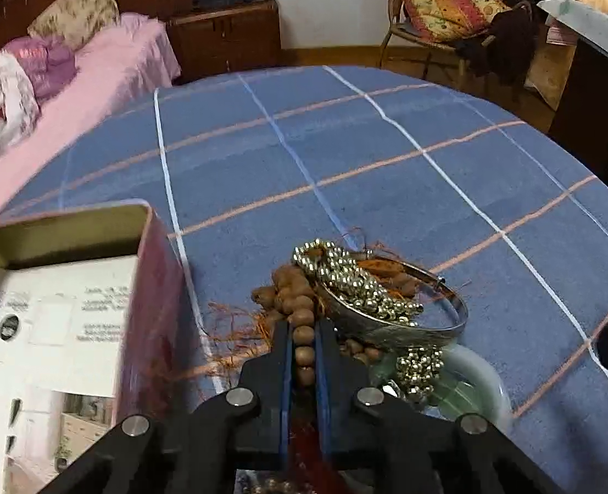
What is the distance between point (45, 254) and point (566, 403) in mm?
309

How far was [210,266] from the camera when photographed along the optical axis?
0.600 feet

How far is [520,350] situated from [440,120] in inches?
7.99

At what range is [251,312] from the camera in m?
0.164

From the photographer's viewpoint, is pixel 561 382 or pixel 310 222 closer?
pixel 561 382

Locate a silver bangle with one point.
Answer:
(438, 332)

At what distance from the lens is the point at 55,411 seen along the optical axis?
0.391ft

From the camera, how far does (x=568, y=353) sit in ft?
0.442

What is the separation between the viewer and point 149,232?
0.447ft

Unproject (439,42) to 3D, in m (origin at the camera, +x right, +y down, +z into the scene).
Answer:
(0.516, -0.774, 1.039)

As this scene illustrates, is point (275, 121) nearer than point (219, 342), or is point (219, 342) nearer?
point (219, 342)

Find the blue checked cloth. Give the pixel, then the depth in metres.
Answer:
[351,150], 0.240 metres

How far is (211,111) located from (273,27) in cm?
139.2

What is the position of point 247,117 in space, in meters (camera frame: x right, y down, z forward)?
(-0.048, -0.109, 0.269)

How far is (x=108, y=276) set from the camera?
0.170m

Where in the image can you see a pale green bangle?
[483,375]

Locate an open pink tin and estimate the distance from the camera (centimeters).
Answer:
[38, 348], 14.0 centimeters

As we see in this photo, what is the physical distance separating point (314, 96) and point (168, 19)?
150.6cm

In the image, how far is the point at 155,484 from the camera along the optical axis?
54 millimetres

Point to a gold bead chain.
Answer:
[351, 277]

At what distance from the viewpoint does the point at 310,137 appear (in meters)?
0.251

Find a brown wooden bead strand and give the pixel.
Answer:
[301, 332]

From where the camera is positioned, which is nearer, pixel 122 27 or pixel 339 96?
pixel 339 96
